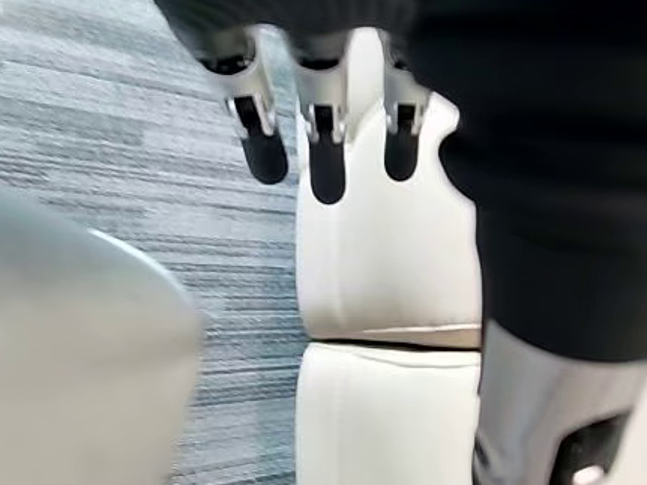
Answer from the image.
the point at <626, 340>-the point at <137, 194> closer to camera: point at <626, 340>
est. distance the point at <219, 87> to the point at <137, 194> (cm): 48.7
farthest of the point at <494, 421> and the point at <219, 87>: point at <219, 87>
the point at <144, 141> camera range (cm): 60.1
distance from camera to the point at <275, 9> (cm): 7.4
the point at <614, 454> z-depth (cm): 6.7
